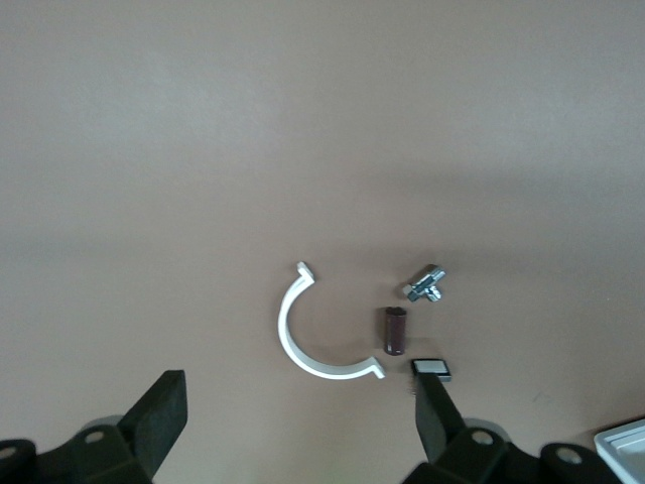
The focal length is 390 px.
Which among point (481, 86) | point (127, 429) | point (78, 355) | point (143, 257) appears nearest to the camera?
point (127, 429)

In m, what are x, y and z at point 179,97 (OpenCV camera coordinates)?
(-0.178, -0.181, 0.473)

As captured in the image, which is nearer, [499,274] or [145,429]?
[145,429]

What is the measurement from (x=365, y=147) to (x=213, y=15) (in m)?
0.234

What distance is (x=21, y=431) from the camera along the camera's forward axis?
0.599 meters

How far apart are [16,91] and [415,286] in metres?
0.552

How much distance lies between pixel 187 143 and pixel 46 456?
43.6 centimetres

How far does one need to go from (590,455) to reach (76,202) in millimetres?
576

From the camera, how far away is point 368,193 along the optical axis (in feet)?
1.656

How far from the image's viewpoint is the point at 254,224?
0.515 meters

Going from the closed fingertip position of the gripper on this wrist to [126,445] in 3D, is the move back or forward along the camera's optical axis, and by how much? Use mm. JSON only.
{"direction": "back", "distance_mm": 62}

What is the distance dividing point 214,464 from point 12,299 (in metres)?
0.384

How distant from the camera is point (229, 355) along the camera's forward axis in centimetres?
56.6

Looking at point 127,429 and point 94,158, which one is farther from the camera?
point 94,158

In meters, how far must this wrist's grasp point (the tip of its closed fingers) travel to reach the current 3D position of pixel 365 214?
0.368

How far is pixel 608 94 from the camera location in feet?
1.555

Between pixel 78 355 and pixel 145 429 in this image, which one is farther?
pixel 78 355

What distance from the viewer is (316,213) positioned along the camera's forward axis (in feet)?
1.677

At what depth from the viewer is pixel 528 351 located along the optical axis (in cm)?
56.6

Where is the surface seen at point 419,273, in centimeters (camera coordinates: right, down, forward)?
(12.8, 3.7, 53.4)

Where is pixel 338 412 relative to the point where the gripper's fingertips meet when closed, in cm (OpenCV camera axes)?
(2.9, 19.1, 42.8)

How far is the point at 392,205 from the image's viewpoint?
509mm

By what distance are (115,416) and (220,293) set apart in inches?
10.32

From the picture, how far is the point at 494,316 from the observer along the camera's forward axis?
551 millimetres

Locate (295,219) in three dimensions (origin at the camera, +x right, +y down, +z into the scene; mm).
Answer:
(-39, -35, 514)

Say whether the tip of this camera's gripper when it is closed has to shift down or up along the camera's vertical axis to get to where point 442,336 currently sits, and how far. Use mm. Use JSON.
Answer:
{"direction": "down", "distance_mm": 67}

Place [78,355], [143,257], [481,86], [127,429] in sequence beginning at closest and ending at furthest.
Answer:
1. [127,429]
2. [481,86]
3. [143,257]
4. [78,355]
